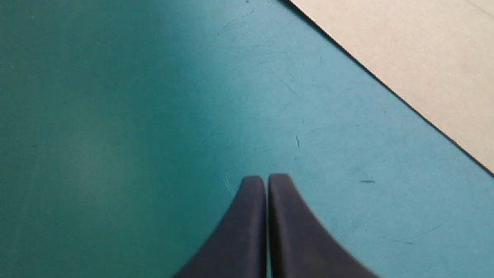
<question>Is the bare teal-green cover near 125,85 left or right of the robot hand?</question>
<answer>left</answer>
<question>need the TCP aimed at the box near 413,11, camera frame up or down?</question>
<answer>up</answer>
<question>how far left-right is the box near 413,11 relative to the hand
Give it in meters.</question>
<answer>0.121m right</answer>
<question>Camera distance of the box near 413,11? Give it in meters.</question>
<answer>0.326m</answer>
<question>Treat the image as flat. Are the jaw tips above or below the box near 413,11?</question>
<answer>below</answer>
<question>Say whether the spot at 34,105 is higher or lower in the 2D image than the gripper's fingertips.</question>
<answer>higher</answer>
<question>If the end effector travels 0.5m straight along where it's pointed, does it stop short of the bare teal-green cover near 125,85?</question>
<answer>no</answer>
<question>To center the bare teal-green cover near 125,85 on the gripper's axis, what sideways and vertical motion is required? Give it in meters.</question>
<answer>0.105m left, 0.031m down</answer>
